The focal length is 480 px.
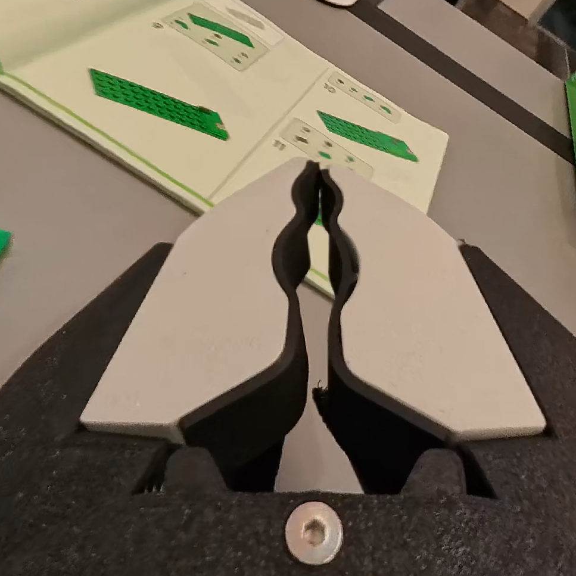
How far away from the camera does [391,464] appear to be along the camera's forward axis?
0.076m

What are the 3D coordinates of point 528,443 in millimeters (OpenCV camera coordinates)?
(31, 19, 65)

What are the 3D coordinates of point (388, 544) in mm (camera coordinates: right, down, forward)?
(11, 25, 54)

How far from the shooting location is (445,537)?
0.176 ft

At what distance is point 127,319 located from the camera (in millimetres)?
82

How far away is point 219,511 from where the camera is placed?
5.7 cm

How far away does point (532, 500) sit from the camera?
60 mm

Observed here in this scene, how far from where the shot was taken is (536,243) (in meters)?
0.293

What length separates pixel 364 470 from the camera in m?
0.174

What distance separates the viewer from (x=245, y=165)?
22.5 centimetres

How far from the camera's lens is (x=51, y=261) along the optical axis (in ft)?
0.553
